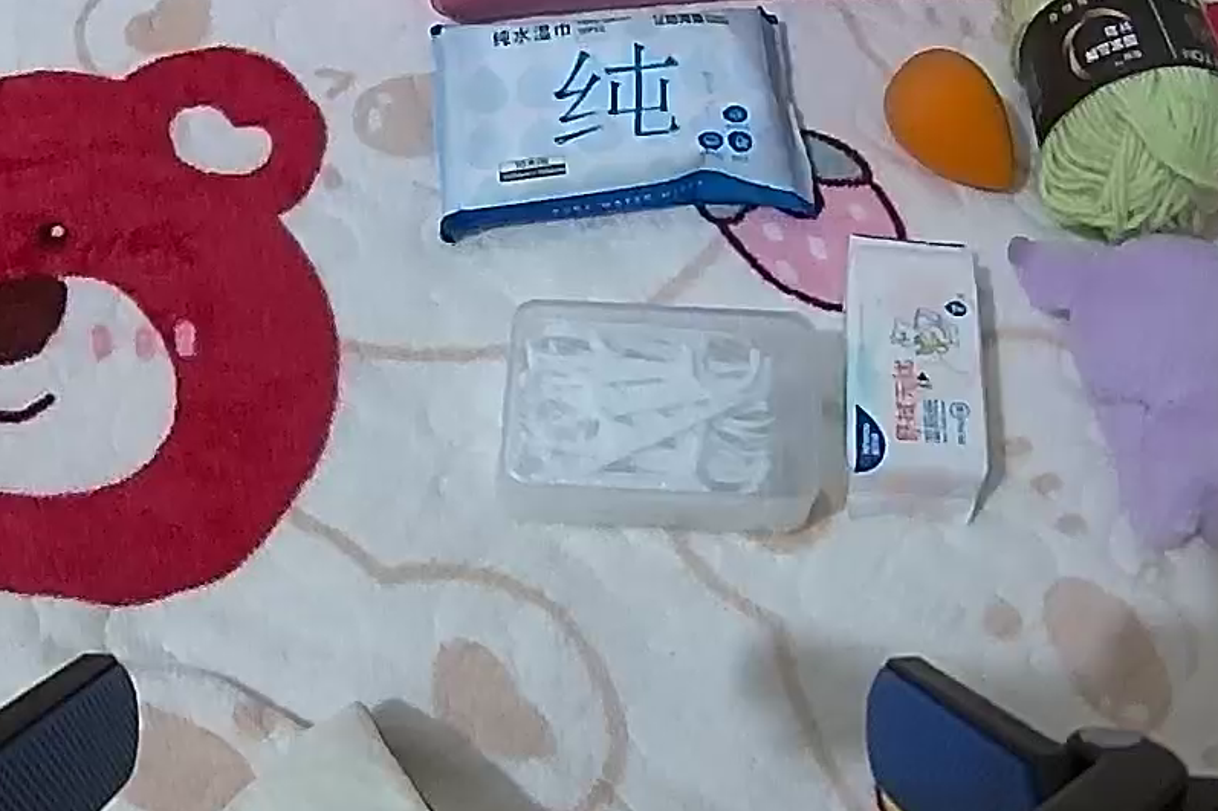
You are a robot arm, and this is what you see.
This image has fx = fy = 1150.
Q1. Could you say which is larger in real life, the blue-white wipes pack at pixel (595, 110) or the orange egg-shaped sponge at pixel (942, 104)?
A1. The blue-white wipes pack.

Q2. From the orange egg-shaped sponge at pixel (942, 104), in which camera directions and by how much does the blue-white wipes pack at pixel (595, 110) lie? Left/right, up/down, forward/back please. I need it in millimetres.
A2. 111 mm left, 1 mm down, 23 mm forward.

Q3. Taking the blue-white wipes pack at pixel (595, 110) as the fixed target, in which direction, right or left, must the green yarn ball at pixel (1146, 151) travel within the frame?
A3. Left.

